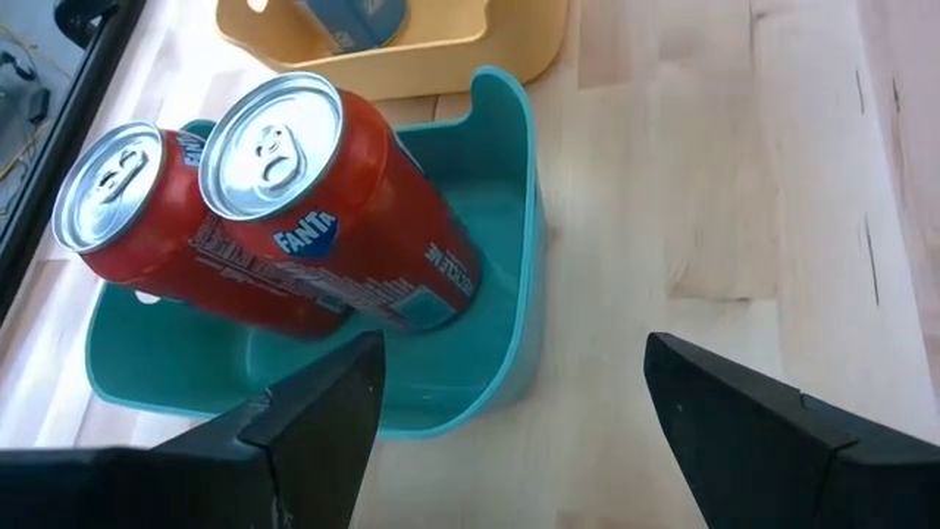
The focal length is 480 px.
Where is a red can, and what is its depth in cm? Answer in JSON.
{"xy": [315, 185], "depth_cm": 13.8}
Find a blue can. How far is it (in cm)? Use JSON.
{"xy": [363, 22], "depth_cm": 30.5}
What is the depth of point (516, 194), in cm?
25.0
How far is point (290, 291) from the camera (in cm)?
22.0
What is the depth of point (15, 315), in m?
0.37
